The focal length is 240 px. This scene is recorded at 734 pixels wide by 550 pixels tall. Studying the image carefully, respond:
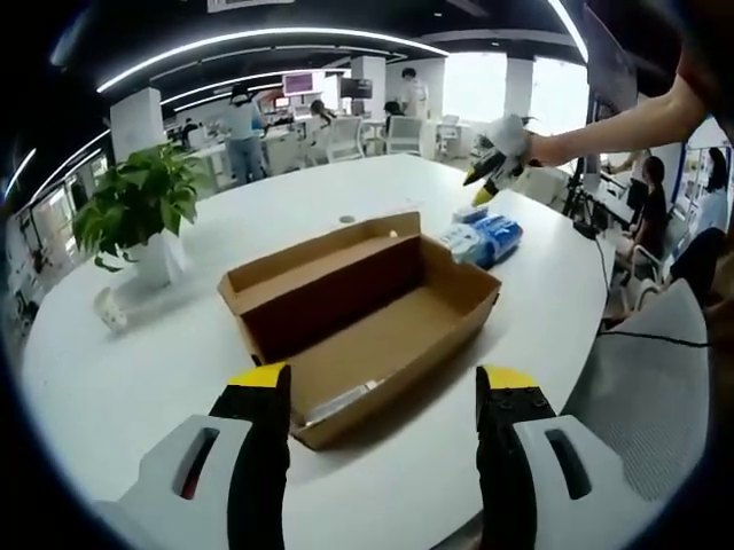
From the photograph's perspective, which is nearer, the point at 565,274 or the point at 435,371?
the point at 435,371

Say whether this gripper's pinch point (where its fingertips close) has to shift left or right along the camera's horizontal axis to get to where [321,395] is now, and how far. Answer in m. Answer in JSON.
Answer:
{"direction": "left", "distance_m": 0.063}

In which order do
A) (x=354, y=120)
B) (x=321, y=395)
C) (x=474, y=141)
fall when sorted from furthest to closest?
1. (x=474, y=141)
2. (x=354, y=120)
3. (x=321, y=395)

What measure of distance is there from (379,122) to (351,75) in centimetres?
305.0

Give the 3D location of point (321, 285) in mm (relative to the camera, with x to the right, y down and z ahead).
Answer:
(-69, 24, 297)

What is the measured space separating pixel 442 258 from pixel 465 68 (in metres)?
5.920

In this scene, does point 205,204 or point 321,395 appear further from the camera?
point 205,204

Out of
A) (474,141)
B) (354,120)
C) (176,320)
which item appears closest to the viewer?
(176,320)

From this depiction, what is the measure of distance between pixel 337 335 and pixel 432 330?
135 millimetres

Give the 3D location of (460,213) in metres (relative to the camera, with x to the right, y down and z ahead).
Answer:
(0.185, -0.117, 0.508)

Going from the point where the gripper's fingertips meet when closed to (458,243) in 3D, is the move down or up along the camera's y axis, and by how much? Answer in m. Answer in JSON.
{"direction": "up", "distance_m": 0.090}

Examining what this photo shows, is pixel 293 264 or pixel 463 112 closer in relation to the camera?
pixel 293 264

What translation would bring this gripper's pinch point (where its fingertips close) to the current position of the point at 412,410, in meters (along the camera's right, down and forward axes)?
(0.043, 0.116, 0.119)

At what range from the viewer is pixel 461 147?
4.383 m

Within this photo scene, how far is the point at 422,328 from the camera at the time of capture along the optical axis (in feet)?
1.110

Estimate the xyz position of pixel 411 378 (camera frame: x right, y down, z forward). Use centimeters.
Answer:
(3.6, 11.8, 23.6)

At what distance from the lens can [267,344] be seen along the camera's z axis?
0.907 feet

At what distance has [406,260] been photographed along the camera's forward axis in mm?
379

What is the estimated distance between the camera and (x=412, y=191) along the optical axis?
78.1cm

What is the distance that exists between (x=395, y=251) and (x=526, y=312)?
253 mm

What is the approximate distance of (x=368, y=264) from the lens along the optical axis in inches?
13.09

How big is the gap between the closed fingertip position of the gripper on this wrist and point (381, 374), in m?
0.176

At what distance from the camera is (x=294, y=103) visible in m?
2.741

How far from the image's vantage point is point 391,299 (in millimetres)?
385

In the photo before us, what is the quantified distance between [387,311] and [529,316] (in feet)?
0.801

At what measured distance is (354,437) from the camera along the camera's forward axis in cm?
21.7

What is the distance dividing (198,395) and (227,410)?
0.920 ft
